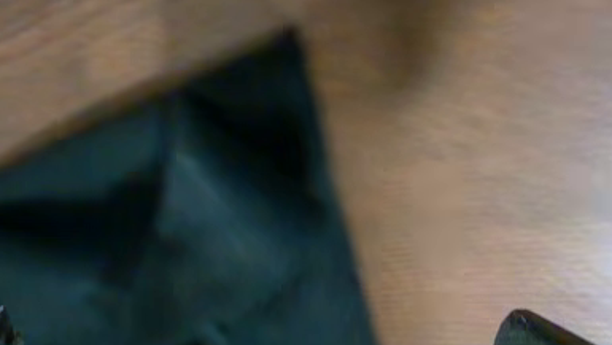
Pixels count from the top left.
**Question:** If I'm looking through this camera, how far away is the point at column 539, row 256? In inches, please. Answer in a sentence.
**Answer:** The point at column 539, row 256 appears at a camera distance of 5.8 inches.

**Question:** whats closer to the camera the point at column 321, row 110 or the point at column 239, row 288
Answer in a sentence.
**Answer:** Comparing the point at column 321, row 110 and the point at column 239, row 288, the smaller distance from the camera belongs to the point at column 321, row 110.

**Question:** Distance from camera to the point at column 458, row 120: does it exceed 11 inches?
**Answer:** No

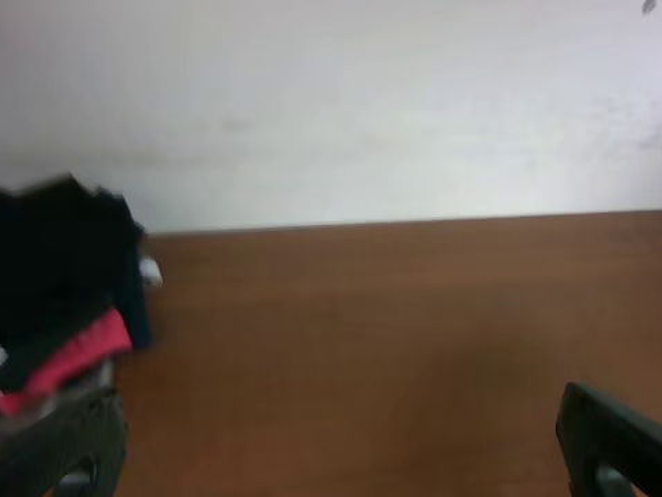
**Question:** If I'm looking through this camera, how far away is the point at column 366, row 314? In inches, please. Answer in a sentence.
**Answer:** The point at column 366, row 314 appears at a camera distance of 22.7 inches.

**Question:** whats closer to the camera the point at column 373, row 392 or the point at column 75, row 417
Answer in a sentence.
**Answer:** Comparing the point at column 373, row 392 and the point at column 75, row 417, the smaller distance from the camera belongs to the point at column 75, row 417.

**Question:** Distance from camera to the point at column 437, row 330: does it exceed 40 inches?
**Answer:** No

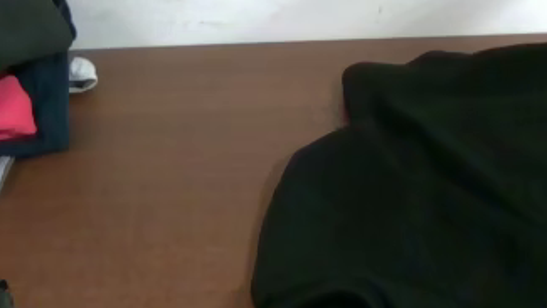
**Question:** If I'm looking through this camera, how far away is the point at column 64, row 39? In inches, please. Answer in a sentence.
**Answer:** The point at column 64, row 39 appears at a camera distance of 18.2 inches.

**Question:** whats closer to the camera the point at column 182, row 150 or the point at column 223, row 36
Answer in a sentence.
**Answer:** Comparing the point at column 182, row 150 and the point at column 223, row 36, the smaller distance from the camera belongs to the point at column 182, row 150.

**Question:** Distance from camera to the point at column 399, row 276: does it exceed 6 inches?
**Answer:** Yes

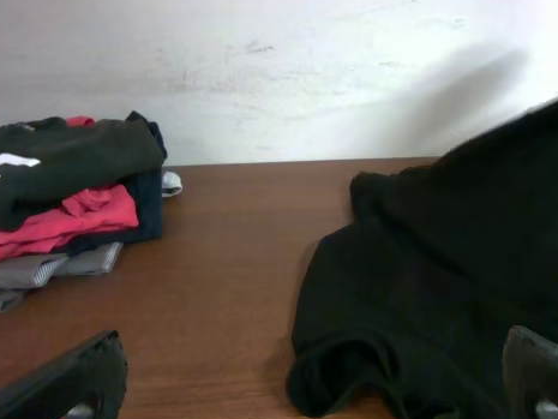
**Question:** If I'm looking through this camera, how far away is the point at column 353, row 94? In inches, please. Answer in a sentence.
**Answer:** The point at column 353, row 94 appears at a camera distance of 22.6 inches.

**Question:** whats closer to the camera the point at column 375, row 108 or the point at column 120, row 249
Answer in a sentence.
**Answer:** Comparing the point at column 375, row 108 and the point at column 120, row 249, the smaller distance from the camera belongs to the point at column 120, row 249.

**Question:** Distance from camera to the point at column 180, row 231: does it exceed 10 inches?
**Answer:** Yes

